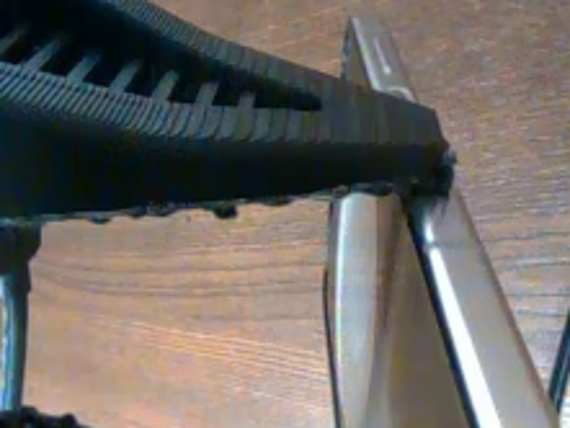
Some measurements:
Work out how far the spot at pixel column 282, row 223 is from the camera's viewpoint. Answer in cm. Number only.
33.3
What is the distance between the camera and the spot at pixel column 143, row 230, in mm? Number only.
431
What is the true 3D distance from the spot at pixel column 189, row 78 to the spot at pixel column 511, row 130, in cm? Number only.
15.3
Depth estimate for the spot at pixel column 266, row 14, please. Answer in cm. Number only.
33.6
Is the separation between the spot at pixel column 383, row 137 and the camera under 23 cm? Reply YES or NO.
YES
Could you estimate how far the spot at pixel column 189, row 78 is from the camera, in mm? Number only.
105
